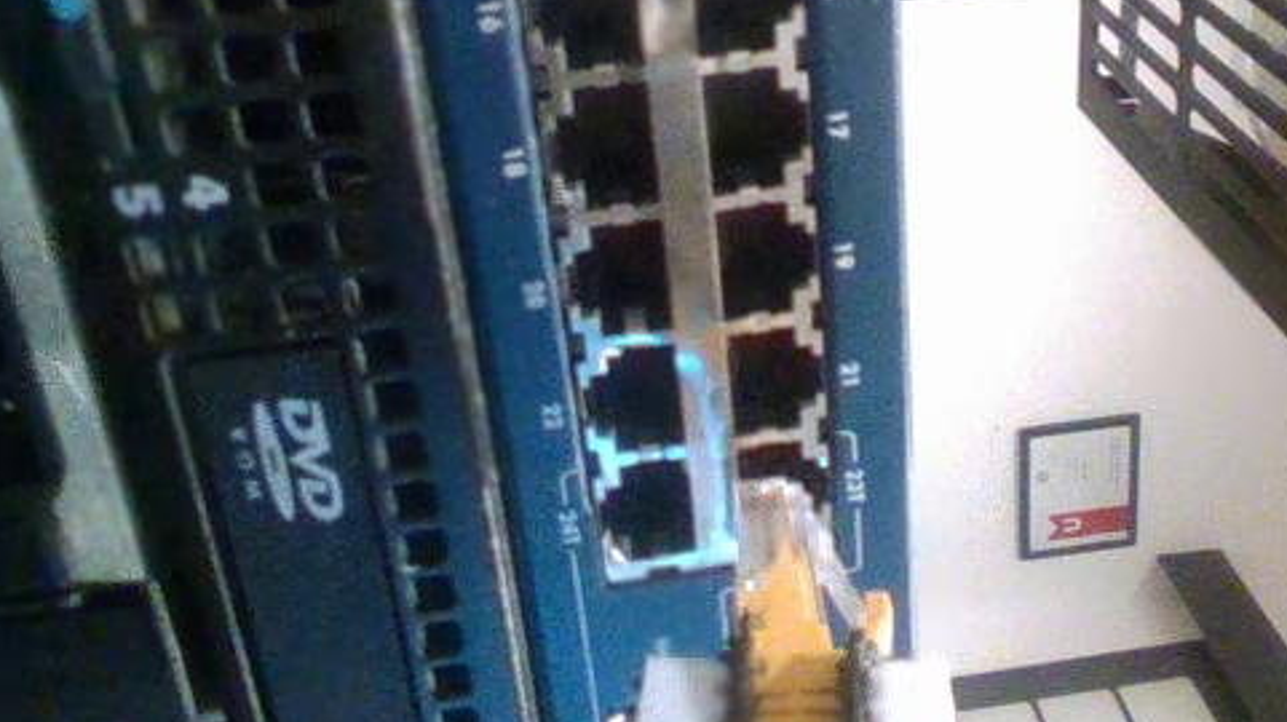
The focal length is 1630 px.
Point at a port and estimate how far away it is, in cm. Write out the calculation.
Pixel: (758, 135)
Edges: (751, 73), (763, 185)
Span in pixels = sqrt((763 - 751)^2 + (185 - 73)^2) = 113 px
True span: about 1.1 cm
Distance = focal length * true span / span in pixels = 1630 * 1.1 / 113 = 15.9 cm
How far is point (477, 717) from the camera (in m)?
0.168
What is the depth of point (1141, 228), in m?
3.779
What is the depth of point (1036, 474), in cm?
428.8
